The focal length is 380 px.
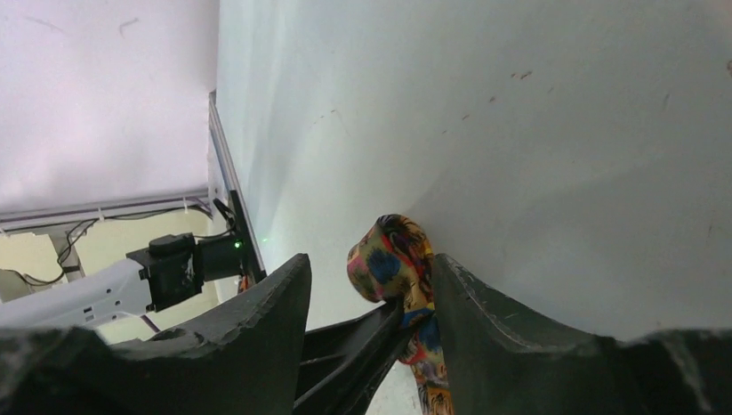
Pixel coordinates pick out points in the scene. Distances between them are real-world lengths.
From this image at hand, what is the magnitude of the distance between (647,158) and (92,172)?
2.880 ft

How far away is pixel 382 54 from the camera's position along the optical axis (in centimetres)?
20.6

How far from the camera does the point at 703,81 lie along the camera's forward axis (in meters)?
0.090

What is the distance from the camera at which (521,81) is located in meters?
0.133

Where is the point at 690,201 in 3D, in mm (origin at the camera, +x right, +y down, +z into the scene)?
(83, -1, 95)

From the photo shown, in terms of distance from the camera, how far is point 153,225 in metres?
0.878

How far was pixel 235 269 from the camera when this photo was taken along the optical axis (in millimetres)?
558

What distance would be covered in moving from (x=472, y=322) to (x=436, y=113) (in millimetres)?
113

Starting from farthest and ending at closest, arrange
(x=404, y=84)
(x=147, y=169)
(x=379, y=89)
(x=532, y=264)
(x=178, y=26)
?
1. (x=147, y=169)
2. (x=178, y=26)
3. (x=379, y=89)
4. (x=404, y=84)
5. (x=532, y=264)

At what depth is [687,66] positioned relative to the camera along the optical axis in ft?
0.302

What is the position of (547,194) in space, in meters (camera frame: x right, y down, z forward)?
(0.063, -0.004, 0.130)

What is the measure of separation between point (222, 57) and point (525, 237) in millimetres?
545

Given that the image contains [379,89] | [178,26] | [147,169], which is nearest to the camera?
[379,89]

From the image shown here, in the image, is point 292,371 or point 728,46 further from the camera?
point 292,371

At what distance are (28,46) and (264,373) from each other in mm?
674

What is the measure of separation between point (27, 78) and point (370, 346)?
0.671m

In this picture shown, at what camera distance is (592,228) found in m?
0.118

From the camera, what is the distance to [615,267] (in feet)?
0.372

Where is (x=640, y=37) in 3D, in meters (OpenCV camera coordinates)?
(0.073, -0.045, 0.100)

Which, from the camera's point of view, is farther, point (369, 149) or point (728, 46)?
point (369, 149)

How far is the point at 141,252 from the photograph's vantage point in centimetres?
50.0

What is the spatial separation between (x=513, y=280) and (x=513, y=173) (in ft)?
0.138

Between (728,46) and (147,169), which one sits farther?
(147,169)
